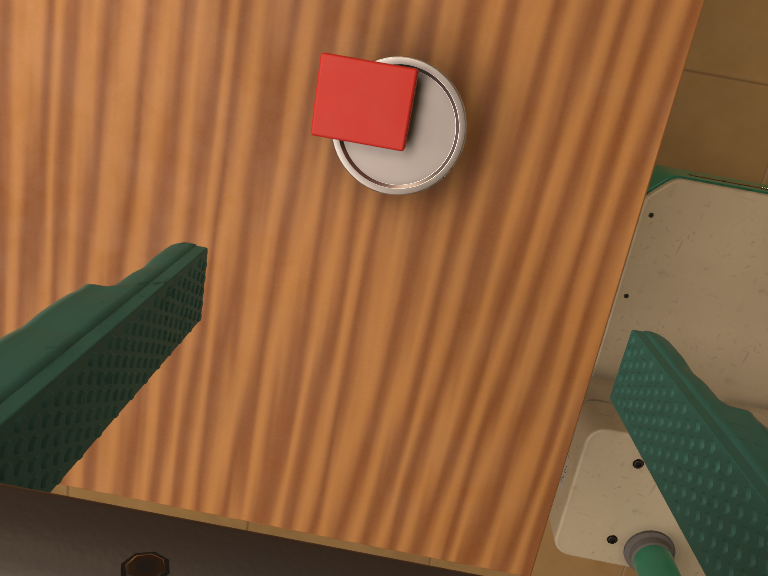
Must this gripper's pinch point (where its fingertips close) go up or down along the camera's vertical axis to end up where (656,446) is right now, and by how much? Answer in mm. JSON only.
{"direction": "down", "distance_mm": 29}

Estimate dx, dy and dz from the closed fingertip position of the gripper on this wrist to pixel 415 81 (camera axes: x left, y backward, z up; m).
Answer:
(-0.010, -0.203, 0.136)

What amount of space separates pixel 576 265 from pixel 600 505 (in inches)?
27.38

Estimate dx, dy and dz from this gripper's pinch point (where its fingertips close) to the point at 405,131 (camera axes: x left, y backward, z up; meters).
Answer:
(-0.005, -0.213, 0.108)

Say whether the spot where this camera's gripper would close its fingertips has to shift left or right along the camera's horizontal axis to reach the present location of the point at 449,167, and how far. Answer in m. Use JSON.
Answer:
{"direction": "right", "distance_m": 0.034}

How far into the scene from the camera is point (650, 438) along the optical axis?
17.7 cm

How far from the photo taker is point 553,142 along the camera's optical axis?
19.20 inches

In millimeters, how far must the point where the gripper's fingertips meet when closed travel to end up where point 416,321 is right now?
333

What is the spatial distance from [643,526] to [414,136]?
891 mm

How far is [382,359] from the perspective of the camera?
0.55m

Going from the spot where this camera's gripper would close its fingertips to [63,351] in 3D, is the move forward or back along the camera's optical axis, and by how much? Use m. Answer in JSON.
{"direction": "back", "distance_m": 0.080}

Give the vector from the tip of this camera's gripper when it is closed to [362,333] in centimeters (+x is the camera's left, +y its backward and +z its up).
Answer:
(2.6, -33.9, -2.6)

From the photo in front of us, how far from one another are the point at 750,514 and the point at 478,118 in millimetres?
396

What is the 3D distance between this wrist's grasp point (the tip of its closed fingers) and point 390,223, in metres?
0.31

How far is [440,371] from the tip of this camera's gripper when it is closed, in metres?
0.35

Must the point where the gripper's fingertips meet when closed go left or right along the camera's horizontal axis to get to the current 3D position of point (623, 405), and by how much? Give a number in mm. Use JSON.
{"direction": "right", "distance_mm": 61}

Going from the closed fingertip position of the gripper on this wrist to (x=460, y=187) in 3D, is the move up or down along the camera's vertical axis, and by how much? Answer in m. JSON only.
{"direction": "up", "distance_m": 0.085}

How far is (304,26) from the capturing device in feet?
1.56

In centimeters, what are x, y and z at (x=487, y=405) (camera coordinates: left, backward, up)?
(-8.5, -55.8, -9.7)

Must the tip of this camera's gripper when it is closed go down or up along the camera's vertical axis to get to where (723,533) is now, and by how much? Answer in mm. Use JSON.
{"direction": "down", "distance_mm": 38}
